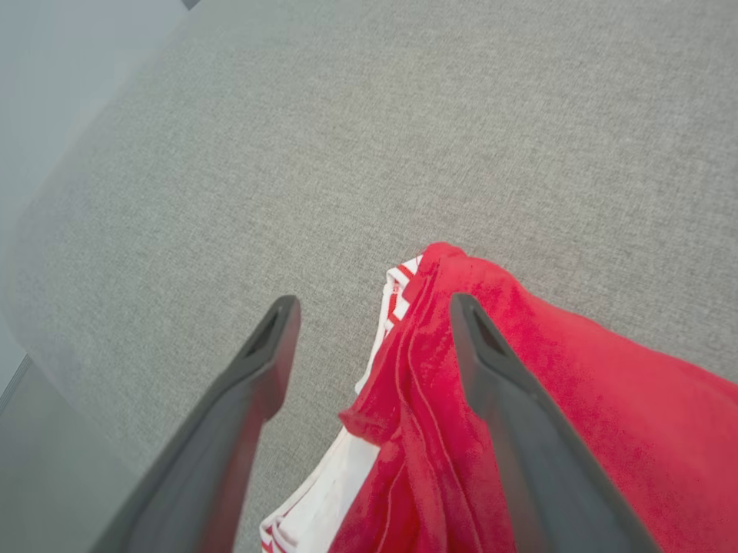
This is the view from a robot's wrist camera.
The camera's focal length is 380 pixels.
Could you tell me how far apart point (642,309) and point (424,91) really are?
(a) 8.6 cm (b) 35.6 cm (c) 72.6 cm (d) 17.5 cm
(d) 17.5 cm
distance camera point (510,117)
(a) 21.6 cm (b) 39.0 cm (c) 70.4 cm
(a) 21.6 cm
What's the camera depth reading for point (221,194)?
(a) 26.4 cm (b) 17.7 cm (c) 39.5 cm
(a) 26.4 cm
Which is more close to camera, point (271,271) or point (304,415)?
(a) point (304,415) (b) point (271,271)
(a) point (304,415)
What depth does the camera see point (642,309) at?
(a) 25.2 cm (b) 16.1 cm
(b) 16.1 cm
